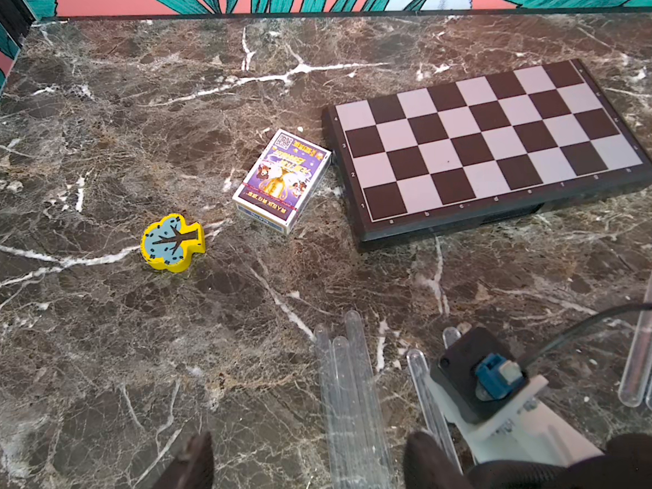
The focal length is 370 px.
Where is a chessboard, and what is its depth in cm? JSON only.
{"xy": [489, 148], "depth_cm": 34.8}
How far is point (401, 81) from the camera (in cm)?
42.5
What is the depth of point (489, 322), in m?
0.310
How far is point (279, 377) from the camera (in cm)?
29.6
